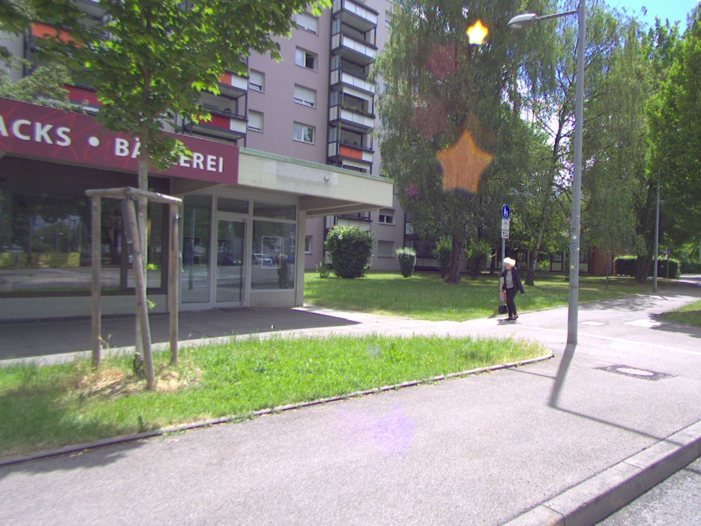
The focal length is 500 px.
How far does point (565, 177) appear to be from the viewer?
22.9 meters

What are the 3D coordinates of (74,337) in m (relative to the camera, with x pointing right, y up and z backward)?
(-4.48, -1.18, -8.59)

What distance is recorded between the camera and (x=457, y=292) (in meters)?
18.9

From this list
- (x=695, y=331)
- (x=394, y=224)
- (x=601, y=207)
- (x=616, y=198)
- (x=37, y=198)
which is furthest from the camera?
(x=394, y=224)

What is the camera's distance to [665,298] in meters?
18.9

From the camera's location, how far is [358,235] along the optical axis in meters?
27.2

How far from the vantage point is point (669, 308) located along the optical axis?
14886mm

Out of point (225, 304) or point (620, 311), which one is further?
point (620, 311)

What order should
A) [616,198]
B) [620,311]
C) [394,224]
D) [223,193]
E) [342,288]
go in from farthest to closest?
1. [394,224]
2. [616,198]
3. [342,288]
4. [620,311]
5. [223,193]

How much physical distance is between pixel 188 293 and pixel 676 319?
13495 millimetres

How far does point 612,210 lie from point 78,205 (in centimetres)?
2139

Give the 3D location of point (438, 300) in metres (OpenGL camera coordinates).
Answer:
(2.75, -1.14, -15.46)

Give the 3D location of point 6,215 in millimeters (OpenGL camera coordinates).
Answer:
(-9791, 1310, -15209)

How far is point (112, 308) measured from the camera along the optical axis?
37.5 ft

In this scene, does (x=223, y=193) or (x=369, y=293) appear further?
(x=369, y=293)

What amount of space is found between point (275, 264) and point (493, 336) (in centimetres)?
724

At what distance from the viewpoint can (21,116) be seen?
7.89 meters

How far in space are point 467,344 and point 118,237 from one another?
1568 cm

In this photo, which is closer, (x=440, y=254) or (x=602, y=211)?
(x=602, y=211)

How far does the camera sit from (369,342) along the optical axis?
747 centimetres

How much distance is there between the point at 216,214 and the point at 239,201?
178 centimetres

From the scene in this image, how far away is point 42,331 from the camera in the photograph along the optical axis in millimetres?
9075

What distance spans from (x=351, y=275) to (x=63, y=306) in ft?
60.7
